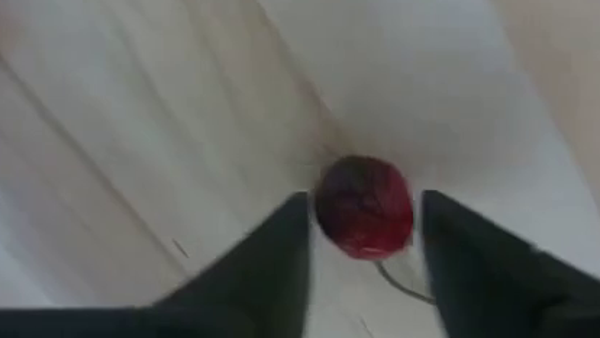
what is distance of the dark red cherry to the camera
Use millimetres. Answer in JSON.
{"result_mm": 99}

